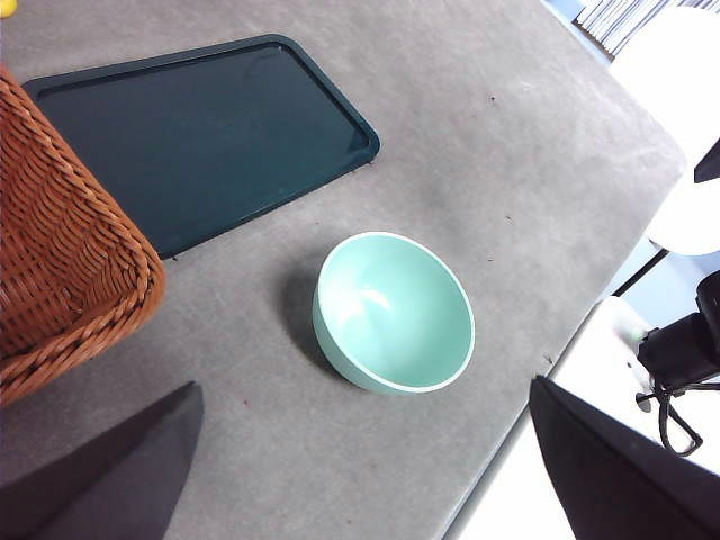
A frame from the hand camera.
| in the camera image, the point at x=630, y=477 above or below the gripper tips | Below |
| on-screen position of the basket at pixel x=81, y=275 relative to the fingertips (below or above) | Above |
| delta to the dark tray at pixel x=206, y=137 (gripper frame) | Left 132mm, then up 27mm, then forward 320mm |
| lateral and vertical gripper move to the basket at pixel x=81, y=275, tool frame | Left 164mm, then down 34mm |
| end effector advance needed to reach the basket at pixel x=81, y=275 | 168mm |
